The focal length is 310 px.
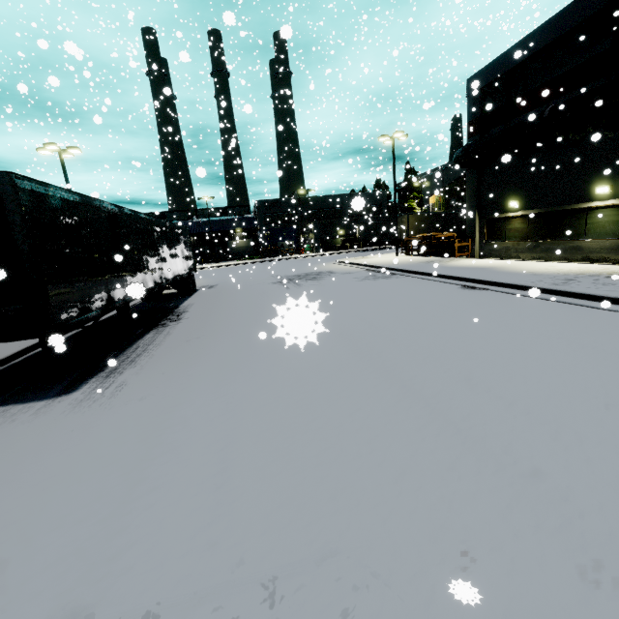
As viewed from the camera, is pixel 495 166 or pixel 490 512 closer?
pixel 490 512

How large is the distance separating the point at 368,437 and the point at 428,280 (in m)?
12.6

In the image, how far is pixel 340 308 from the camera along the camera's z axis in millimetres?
10914

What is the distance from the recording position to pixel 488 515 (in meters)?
2.61

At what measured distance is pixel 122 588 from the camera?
7.65 feet

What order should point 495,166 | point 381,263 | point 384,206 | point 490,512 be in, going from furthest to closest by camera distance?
1. point 384,206
2. point 381,263
3. point 495,166
4. point 490,512

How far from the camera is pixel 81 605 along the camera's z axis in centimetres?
224

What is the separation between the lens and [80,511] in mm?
3098

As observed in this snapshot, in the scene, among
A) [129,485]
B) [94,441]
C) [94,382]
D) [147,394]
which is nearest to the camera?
[129,485]

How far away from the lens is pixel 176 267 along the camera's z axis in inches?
604

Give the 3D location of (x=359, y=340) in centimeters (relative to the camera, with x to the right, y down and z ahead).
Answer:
(117, 74, 729)

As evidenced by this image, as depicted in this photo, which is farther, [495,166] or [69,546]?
[495,166]

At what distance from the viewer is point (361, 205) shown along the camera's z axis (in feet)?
13.1

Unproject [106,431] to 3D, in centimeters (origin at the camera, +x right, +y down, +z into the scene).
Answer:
(-295, 178, 451)

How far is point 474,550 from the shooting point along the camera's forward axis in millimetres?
2338

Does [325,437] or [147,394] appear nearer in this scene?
[325,437]

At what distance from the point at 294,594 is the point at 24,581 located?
7.16 ft

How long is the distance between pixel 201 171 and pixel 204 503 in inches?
170

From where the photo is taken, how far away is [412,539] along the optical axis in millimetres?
2484

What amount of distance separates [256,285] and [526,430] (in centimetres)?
1703

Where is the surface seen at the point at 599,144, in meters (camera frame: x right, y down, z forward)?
(12.31, -7.01, 13.15)

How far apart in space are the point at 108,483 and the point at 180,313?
33.0 feet

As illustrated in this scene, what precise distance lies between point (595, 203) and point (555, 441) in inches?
608
